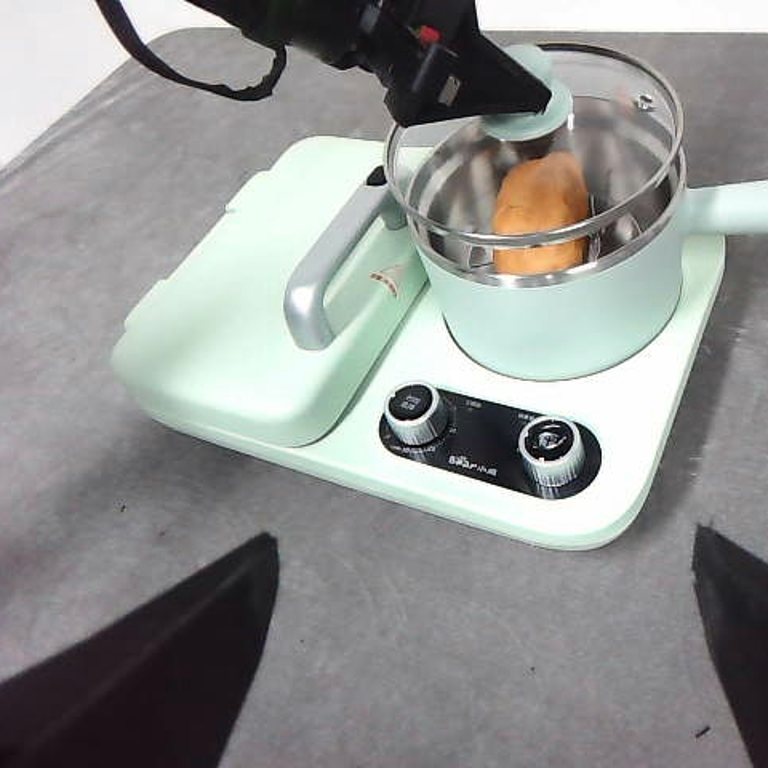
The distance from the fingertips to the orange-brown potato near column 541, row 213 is 29.7 centimetres.
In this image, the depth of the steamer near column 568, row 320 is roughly 38.3 centimetres.
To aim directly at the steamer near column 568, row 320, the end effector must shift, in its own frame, down.
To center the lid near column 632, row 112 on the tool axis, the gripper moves 8.4 centimetres to the right and 6.6 centimetres up.
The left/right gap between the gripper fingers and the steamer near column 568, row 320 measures 4.4 centimetres to the right.
